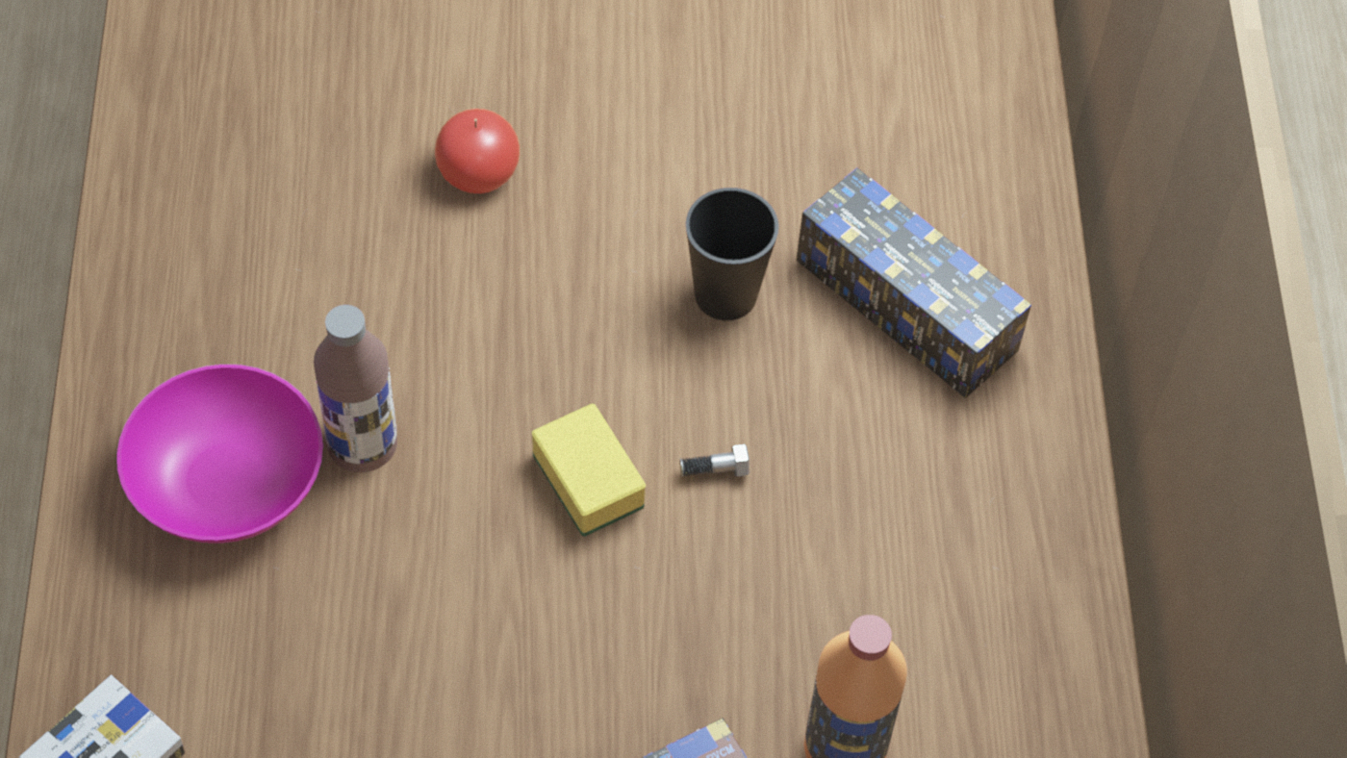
camera-to-bolt at pixel (x=718, y=463) distance: 2.06 m
camera-to-bottle at pixel (x=355, y=392) distance: 1.96 m
camera-to-point at (x=839, y=524) distance: 2.05 m
camera-to-bowl at pixel (x=219, y=453) distance: 2.06 m
